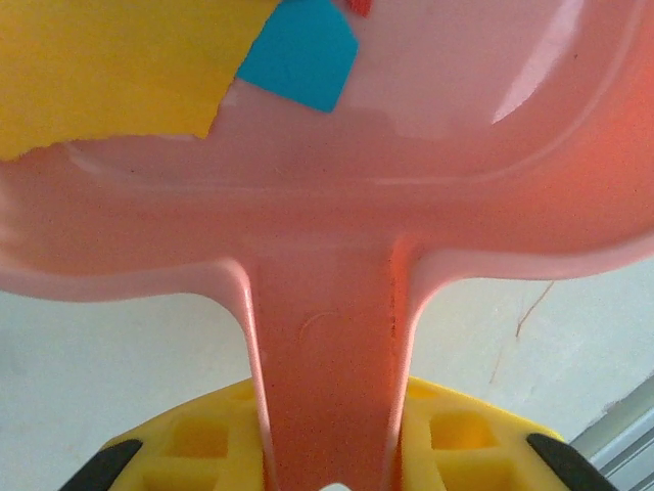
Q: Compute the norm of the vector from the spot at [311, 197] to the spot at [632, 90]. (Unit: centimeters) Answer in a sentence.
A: The estimated distance from the spot at [632, 90] to the spot at [311, 197] is 6.4 centimeters.
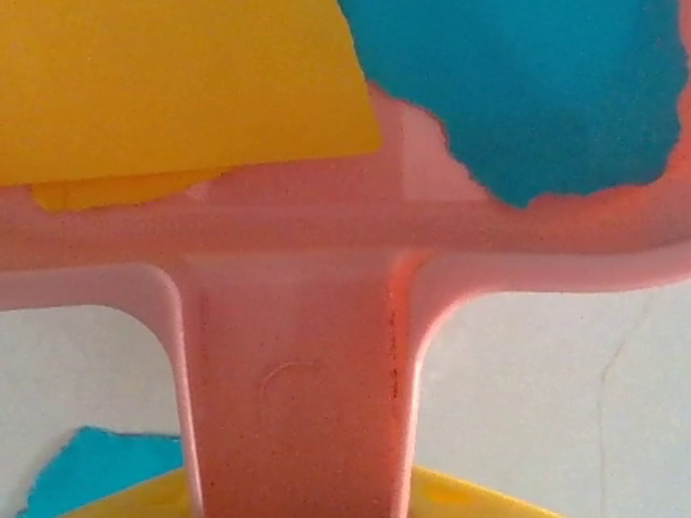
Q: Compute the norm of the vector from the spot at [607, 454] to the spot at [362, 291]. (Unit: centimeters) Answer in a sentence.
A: The estimated distance from the spot at [362, 291] to the spot at [607, 454] is 10.4 centimeters.
